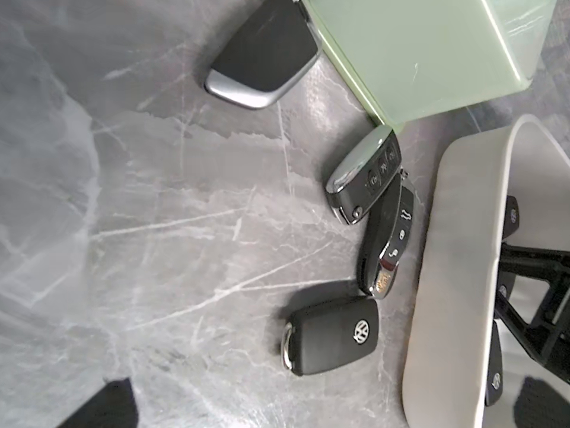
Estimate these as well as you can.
How far off are the gripper fingertips from the car key at (331, 331)? Write numbers in words.

one hundred twenty-nine millimetres

